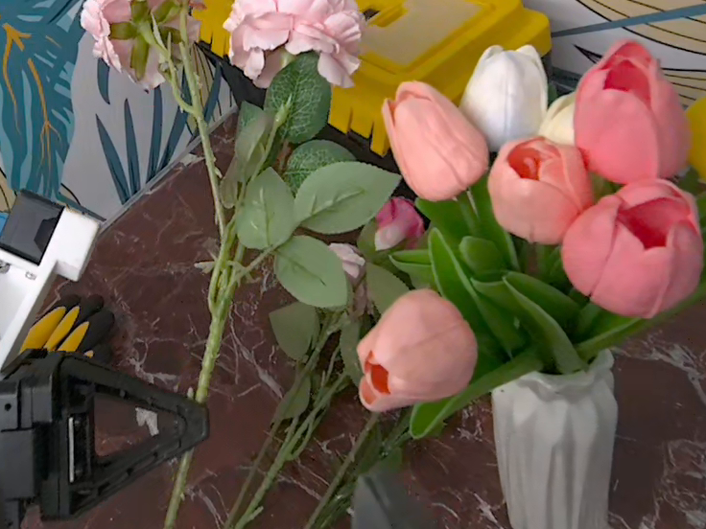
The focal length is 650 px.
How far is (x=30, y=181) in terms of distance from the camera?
2.336ft

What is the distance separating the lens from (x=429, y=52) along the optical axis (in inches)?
21.78

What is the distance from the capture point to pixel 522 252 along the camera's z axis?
0.294m

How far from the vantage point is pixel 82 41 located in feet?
2.275

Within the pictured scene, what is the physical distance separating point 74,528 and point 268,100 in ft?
1.276

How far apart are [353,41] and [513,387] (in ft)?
0.618

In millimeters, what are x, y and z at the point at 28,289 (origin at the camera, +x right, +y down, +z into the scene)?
(-159, 14, 298)

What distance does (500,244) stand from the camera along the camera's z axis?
29.0cm

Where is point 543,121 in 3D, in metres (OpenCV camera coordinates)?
(0.073, -0.057, 0.288)

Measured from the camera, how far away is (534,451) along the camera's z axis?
1.336ft

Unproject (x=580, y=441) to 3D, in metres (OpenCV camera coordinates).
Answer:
(0.106, 0.077, 0.391)

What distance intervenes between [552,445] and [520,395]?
0.091ft

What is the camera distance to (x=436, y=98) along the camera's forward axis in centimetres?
27.4

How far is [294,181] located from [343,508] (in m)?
0.261

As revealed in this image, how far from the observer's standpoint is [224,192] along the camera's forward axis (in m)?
0.372

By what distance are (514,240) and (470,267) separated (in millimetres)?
21

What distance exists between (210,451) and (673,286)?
416 mm

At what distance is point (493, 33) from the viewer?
1.839ft
